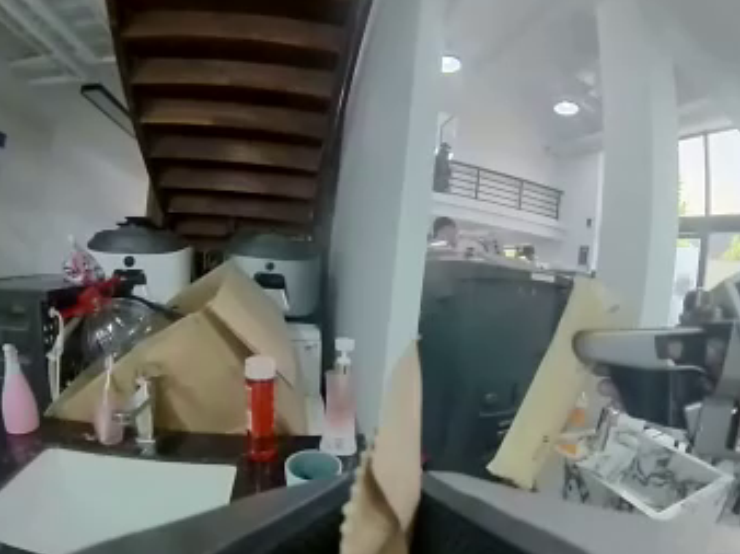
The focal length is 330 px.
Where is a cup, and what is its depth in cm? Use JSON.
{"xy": [316, 465], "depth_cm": 48.8}
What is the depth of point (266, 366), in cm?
62.8
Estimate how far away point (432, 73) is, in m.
0.924
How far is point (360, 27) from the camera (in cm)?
136.6
